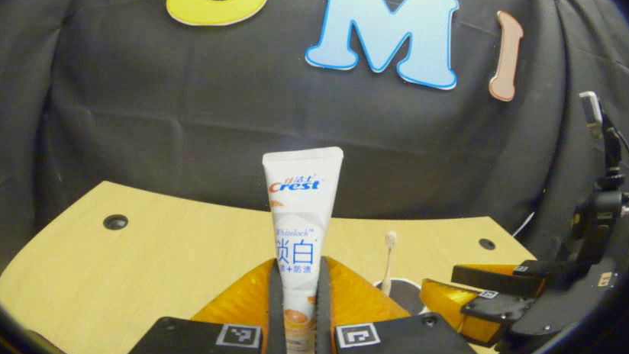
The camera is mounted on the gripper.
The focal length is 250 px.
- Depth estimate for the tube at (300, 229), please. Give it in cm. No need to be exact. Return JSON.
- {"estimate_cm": 11}
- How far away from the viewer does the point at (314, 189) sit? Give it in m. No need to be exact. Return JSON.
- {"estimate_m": 0.11}
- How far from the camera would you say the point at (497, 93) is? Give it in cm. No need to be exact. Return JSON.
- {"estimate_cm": 59}
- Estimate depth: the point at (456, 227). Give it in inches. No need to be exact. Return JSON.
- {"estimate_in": 26}
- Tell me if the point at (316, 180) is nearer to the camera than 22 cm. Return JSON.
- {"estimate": true}
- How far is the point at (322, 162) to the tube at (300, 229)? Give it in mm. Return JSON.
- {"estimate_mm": 37}
